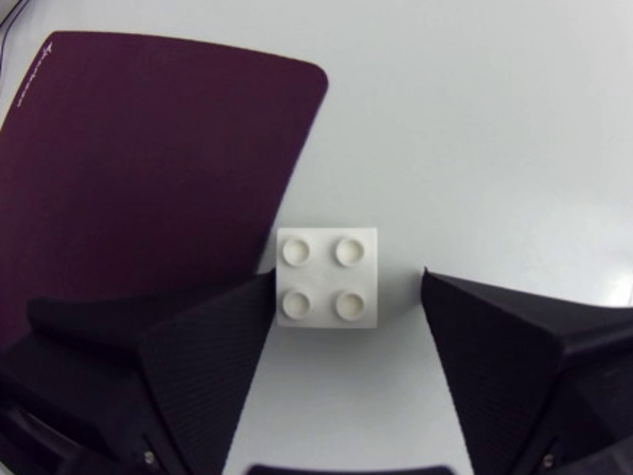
At what distance from the camera does the white duplo brick near 327,276 appear? Report lengths in millimeters.
=> 99 mm
Wider than 20 mm? I mean the white duplo brick near 327,276.
=> yep
Depth estimate for the maroon mat near 116,175, please. Report lengths in millimeters.
=> 127 mm
